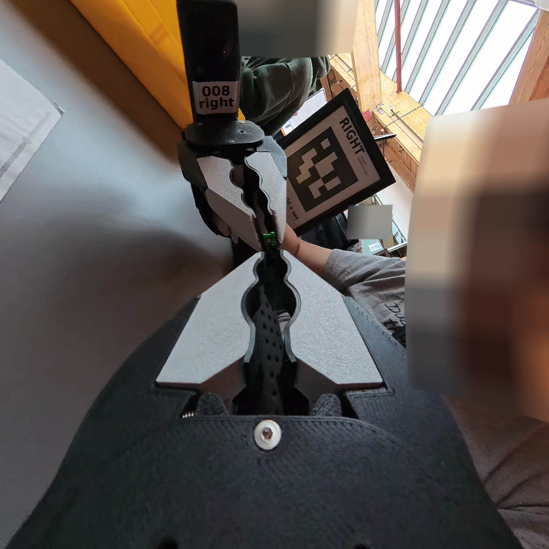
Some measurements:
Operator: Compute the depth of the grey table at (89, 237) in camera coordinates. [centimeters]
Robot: Its depth is about 17.2 cm.
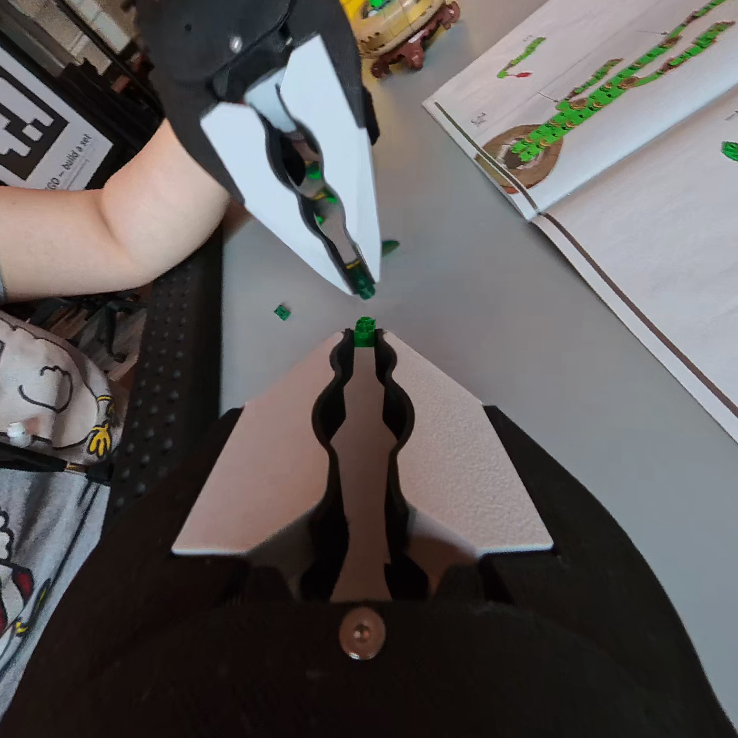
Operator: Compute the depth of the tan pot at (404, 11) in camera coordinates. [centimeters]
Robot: Its depth is about 32.5 cm.
